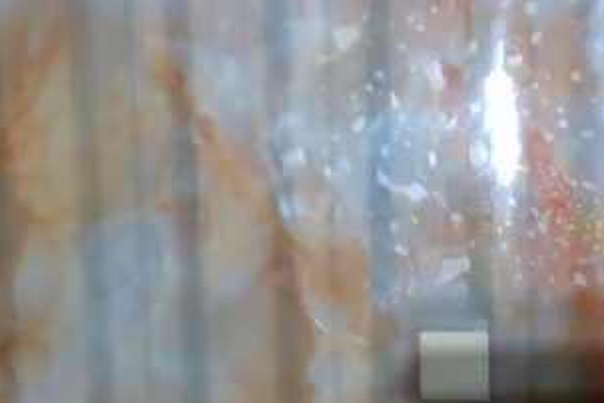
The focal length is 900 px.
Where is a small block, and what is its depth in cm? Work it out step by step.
Pixel: (451, 350)
Edge pixels: (419, 366), (487, 366)
Span in pixels = 487 - 419 = 68 px
Physical span ≈ 2.9 cm
Distance from the camera = focal length * physical span / span in pixels = 900 * 2.9 / 68 = 38.4 cm
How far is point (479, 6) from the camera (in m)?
0.398
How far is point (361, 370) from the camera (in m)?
0.421
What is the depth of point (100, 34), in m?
0.412
